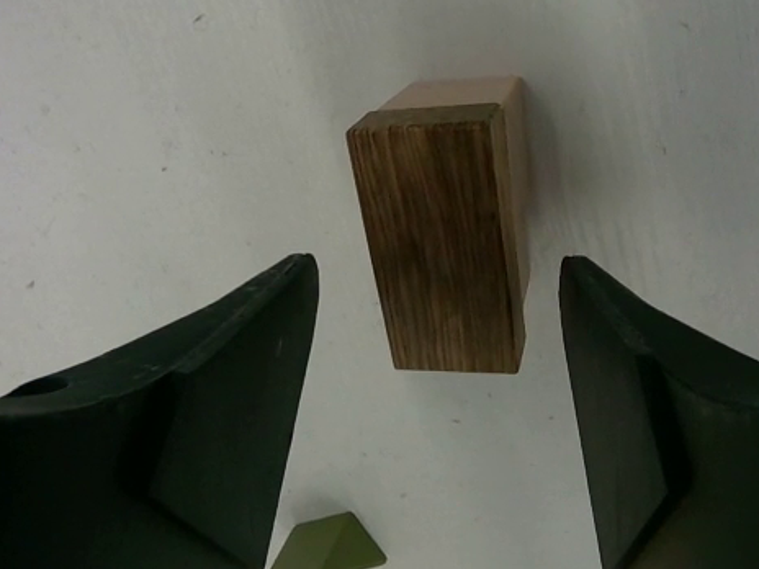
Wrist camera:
[request] Give the depth of the wood block near (440,234) relative to the camera. Tell me briefly.
[reply] Roughly 5.0 inches from the viewpoint.
[request] Determine the left-right offset of the wood block near (440,234) from the fingertips. Tell me briefly.
[reply] Estimate: 0.1 inches to the right.
